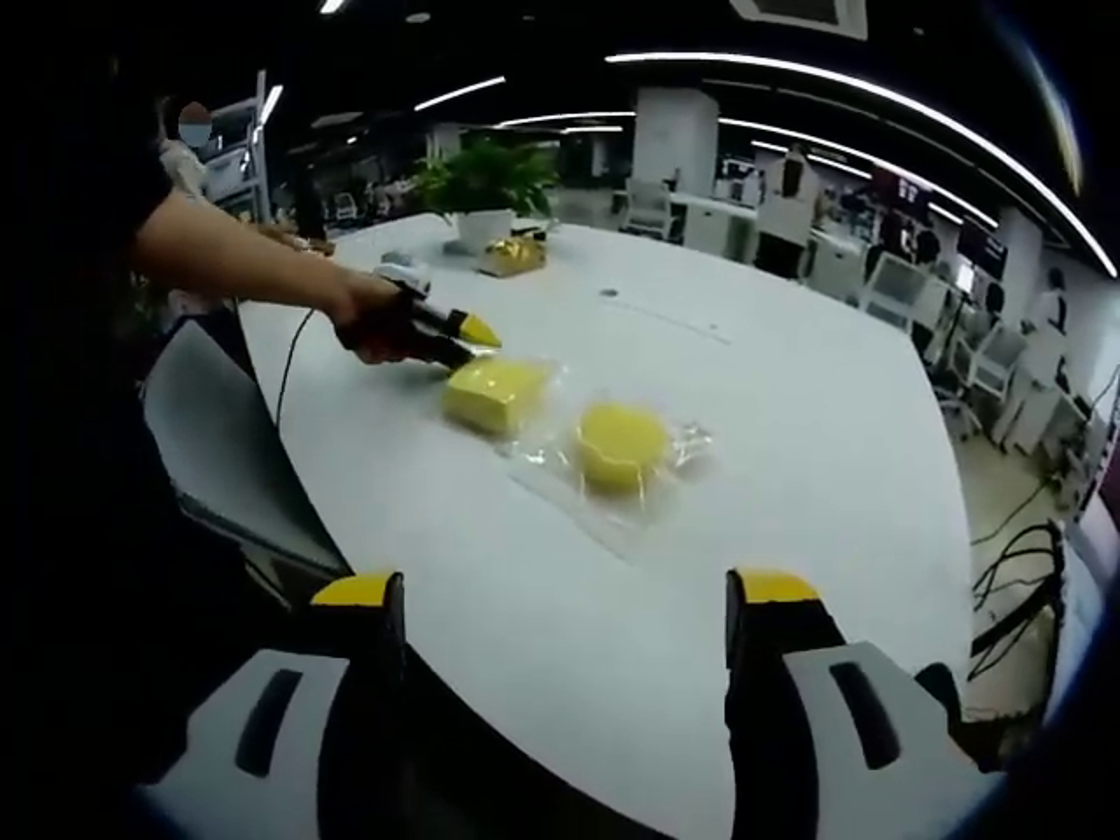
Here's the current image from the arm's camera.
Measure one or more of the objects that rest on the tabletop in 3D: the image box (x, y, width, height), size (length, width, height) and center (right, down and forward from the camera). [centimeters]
yellow sponge block: [578, 402, 92, 93], [7.5, 6.4, 4.0], [5.2, 2.8, 31.7] cm
clear plastic bag: [506, 394, 206, 162], [15.4, 13.7, 4.0], [4.1, 2.1, 32.6] cm

